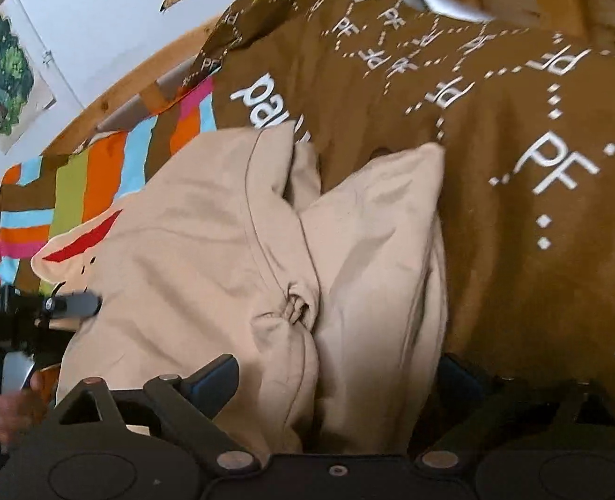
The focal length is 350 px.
Depth of the surface at (612, 92) from the viewer? Use cm.
Answer: 9.7 cm.
Quick check: how far is the surface at (612, 92) from the surface at (478, 78)? Use cm.
Answer: 9.0 cm.
For this photo, is the surface at (475, 235) or the surface at (478, 78) closer to the camera?
Answer: The surface at (475, 235).
